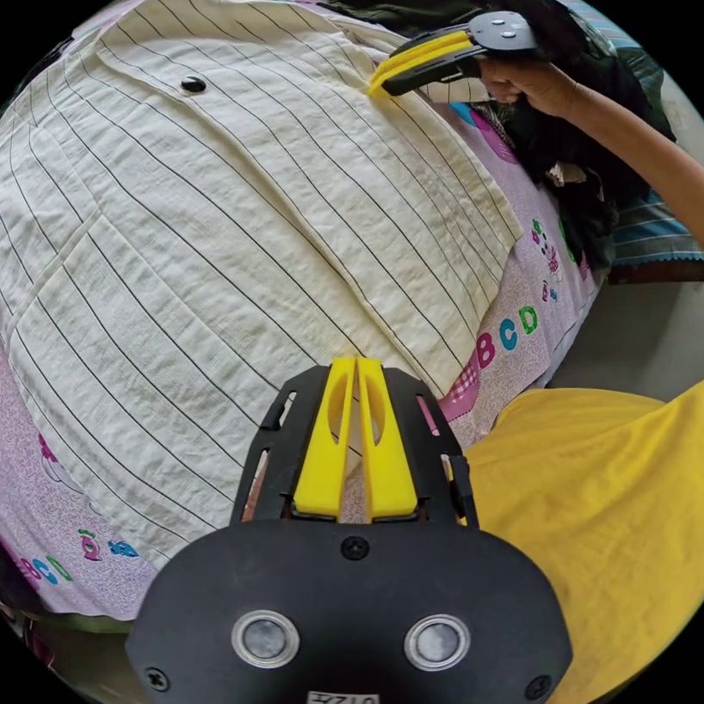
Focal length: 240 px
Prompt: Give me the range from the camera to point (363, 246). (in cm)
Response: About 14.6 centimeters

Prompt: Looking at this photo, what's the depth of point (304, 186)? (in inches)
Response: About 5.1 inches

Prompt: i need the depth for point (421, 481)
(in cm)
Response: About 6.5 centimeters

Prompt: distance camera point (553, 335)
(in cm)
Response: About 30.0 centimeters

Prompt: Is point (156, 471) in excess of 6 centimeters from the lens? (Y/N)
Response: Y

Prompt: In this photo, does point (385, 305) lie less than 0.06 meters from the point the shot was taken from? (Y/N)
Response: N

